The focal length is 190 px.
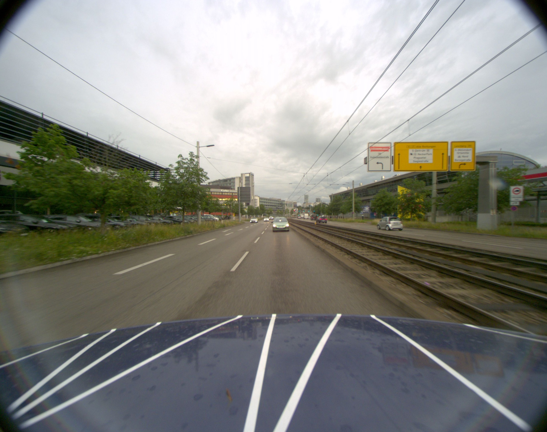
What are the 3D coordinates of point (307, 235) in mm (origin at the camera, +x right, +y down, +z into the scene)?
(2641, 1434, 15475)

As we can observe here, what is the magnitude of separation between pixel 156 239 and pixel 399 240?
1576 centimetres

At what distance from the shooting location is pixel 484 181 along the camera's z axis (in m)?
18.4

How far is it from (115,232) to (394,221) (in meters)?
23.8

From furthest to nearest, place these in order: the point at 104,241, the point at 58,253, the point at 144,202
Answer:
the point at 144,202
the point at 104,241
the point at 58,253

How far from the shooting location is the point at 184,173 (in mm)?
21103

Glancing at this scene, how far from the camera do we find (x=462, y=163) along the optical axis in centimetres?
1763

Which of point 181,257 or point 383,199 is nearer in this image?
point 181,257

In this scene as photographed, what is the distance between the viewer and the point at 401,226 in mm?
19917

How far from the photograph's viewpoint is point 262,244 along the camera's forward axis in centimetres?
1162

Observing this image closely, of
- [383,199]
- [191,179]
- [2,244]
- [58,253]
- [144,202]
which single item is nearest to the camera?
[2,244]

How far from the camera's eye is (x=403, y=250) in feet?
29.0

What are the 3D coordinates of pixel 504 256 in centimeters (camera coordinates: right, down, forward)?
(843, 139, 703)

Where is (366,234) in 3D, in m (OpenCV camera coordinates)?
(7.60, 1.35, 15.81)

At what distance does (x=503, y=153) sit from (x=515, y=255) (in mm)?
62113

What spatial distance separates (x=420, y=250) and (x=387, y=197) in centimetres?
3485

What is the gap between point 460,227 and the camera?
67.3 feet

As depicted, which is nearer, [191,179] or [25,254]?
[25,254]

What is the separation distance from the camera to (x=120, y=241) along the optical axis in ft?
34.8

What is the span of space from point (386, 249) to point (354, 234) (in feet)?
27.1

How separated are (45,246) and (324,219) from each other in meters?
39.5

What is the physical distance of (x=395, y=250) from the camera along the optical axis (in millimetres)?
8735

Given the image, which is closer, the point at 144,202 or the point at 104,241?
the point at 104,241
